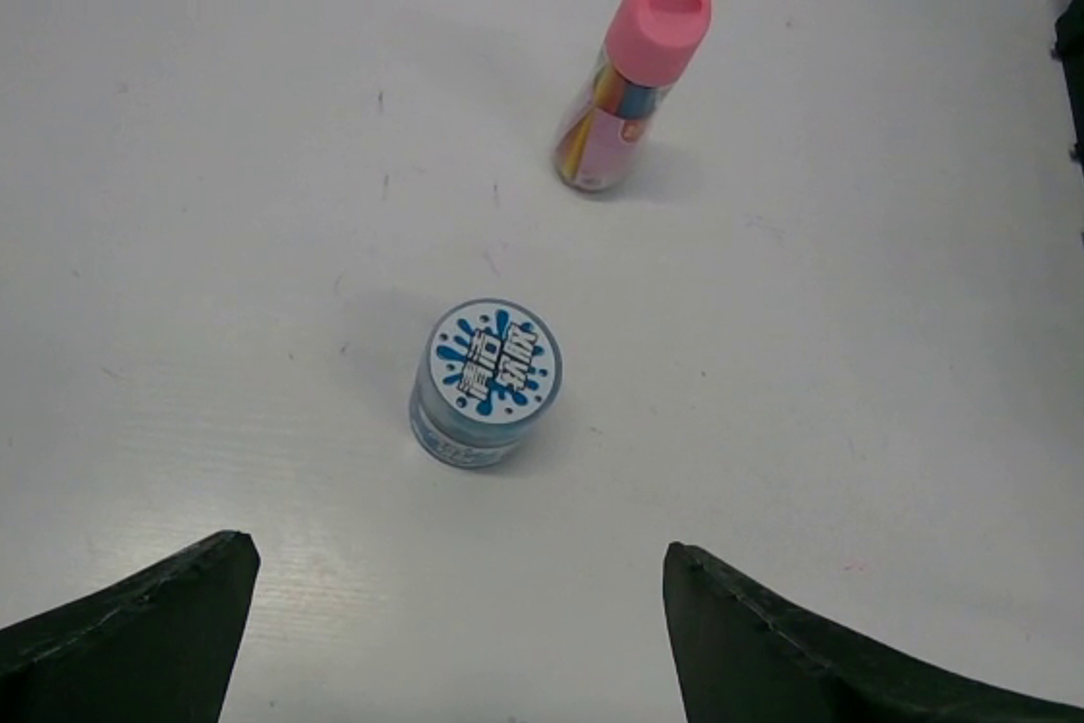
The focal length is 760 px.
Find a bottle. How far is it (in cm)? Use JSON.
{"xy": [654, 37], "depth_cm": 33.9}
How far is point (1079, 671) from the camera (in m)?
0.441
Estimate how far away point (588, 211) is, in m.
0.452
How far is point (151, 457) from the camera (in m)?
0.371
